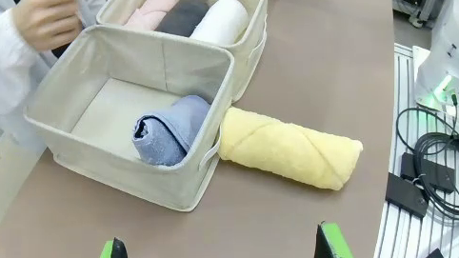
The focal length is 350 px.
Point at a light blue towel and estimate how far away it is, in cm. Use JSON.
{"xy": [164, 132], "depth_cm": 40.5}
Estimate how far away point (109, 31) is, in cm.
57.3
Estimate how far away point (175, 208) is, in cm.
52.4
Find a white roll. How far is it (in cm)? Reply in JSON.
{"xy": [223, 23], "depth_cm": 64.1}
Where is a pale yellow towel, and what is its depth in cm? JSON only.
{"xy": [320, 160], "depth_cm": 47.9}
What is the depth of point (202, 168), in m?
0.49
